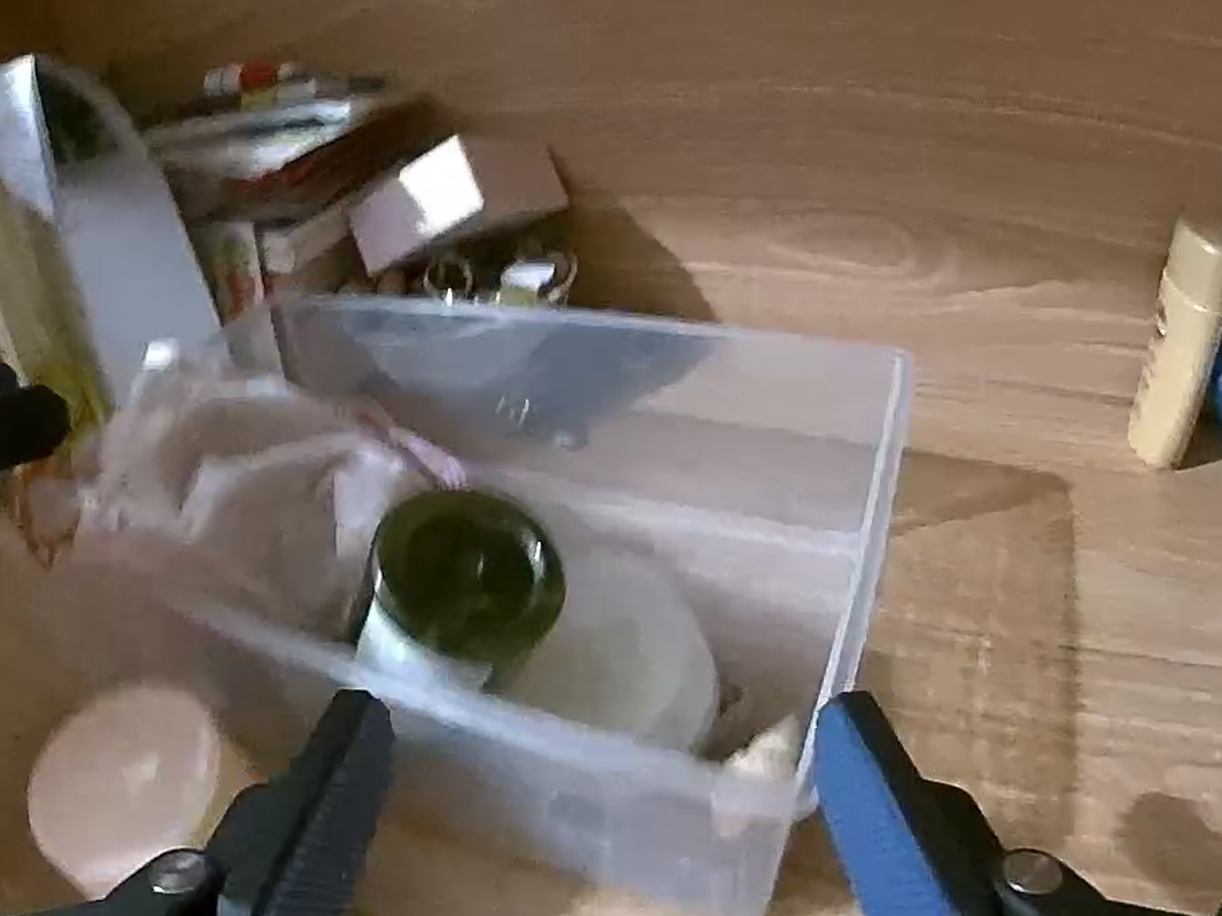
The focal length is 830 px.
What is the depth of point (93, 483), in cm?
18.1
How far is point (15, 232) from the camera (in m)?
0.332
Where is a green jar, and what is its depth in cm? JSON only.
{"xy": [466, 584], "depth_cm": 16.4}
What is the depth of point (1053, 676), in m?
0.224
